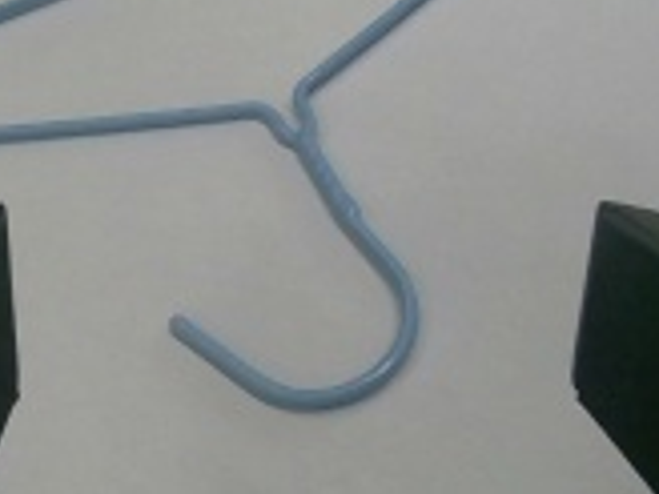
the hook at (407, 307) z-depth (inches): 8.6
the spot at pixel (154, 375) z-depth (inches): 8.6
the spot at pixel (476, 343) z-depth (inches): 8.4
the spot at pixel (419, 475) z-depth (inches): 7.7
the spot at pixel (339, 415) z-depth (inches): 8.1
